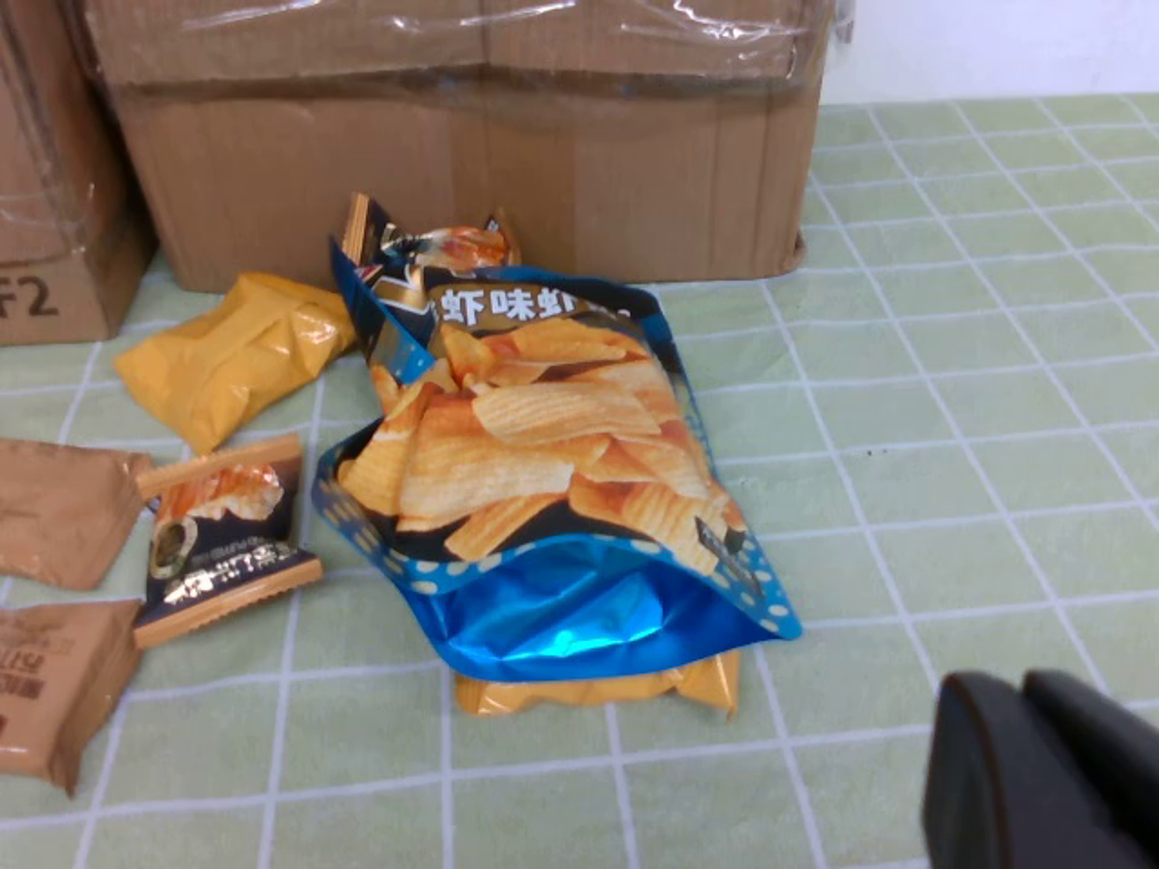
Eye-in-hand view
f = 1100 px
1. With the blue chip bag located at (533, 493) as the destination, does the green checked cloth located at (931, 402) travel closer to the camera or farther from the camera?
closer
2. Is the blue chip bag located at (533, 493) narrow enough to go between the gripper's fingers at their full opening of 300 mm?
yes
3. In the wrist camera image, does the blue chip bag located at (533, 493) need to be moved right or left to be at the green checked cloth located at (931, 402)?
right
